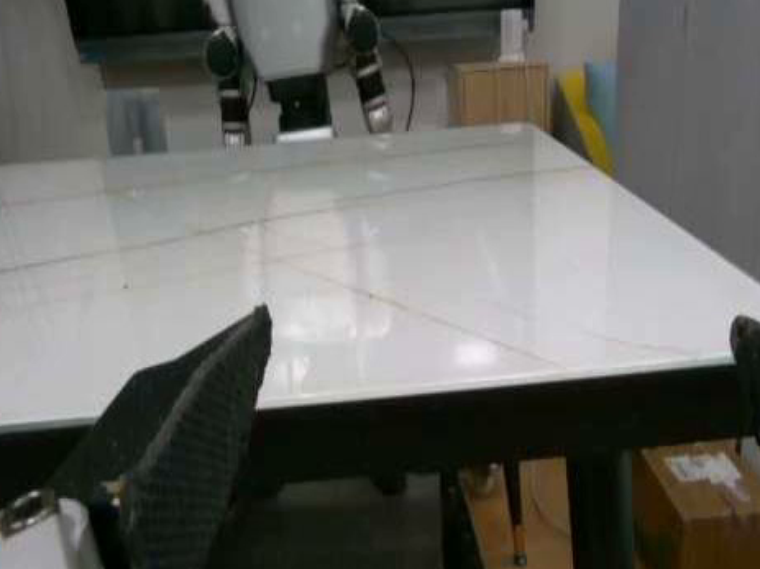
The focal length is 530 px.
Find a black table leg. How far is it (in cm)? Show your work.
Pixel: (599, 479)
Endpoints: (573, 566), (634, 563)
Size in pixels = √((634 - 573)² + (566 - 563)²) = 61 px
Physical size ≈ 4.6 cm
Distance from the camera = focal length × physical size / size in pixels = 530 × 4.6 / 61 = 40.0 cm
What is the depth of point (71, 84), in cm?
241.1
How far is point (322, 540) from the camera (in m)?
1.205
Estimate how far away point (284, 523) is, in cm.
125.0
